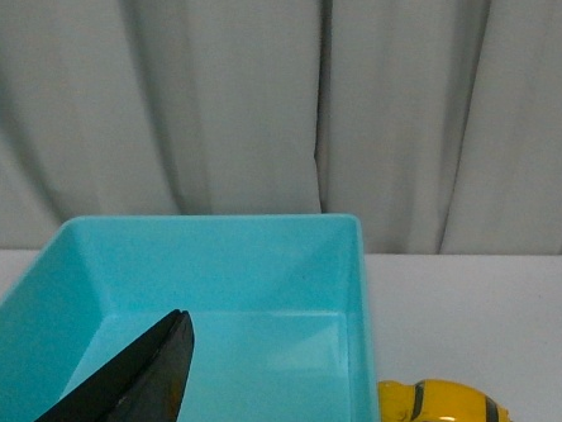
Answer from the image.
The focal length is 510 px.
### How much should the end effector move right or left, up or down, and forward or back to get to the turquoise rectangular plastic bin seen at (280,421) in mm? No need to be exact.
54 millimeters to the left, then 247 millimeters down, then 161 millimeters forward

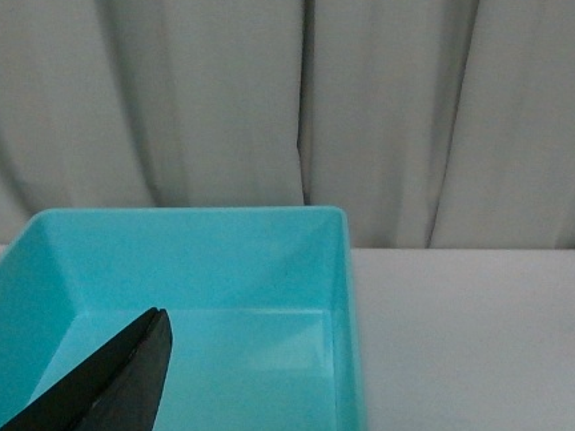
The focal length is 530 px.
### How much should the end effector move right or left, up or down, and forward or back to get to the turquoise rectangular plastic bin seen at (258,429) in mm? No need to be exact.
56 millimeters to the left, then 245 millimeters down, then 157 millimeters forward

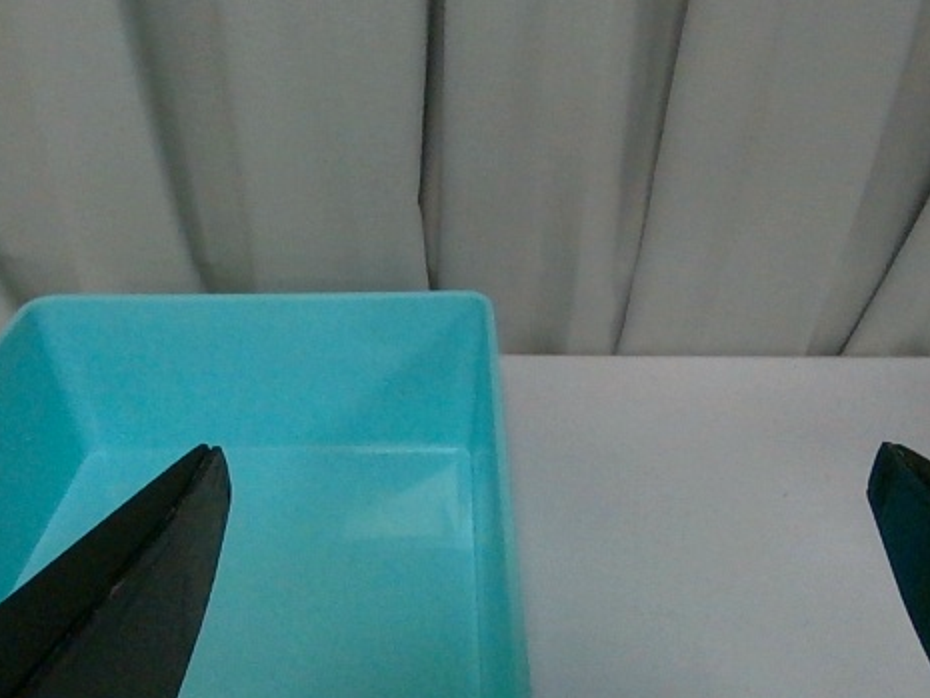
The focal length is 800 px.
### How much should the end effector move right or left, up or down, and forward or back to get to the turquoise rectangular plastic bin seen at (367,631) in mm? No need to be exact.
53 millimeters to the left, then 245 millimeters down, then 154 millimeters forward

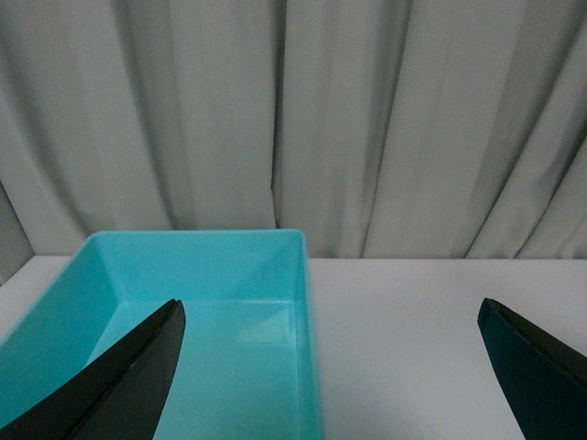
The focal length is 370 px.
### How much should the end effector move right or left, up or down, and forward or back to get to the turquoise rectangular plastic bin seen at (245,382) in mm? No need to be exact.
56 millimeters to the left, then 245 millimeters down, then 157 millimeters forward

